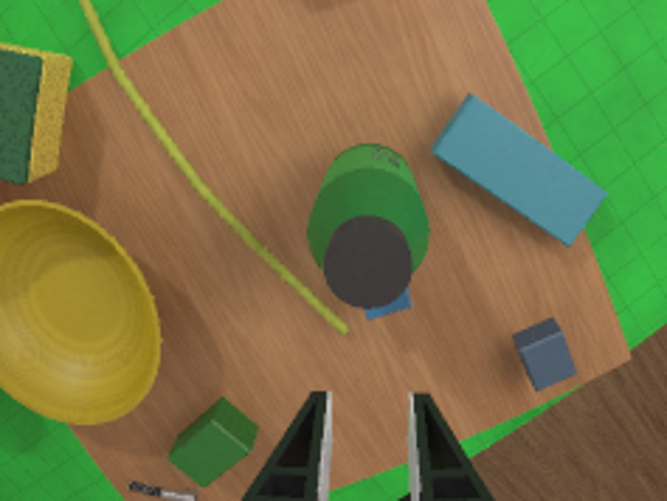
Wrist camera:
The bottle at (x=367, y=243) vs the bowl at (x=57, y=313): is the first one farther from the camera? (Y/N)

N

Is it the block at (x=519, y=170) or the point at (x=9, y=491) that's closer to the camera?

the block at (x=519, y=170)

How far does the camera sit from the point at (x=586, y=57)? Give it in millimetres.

300 millimetres

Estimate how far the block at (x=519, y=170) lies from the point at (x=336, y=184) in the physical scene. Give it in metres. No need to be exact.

0.12 metres

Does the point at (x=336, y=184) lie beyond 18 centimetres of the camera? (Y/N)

Y

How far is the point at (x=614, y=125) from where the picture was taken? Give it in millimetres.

310 millimetres

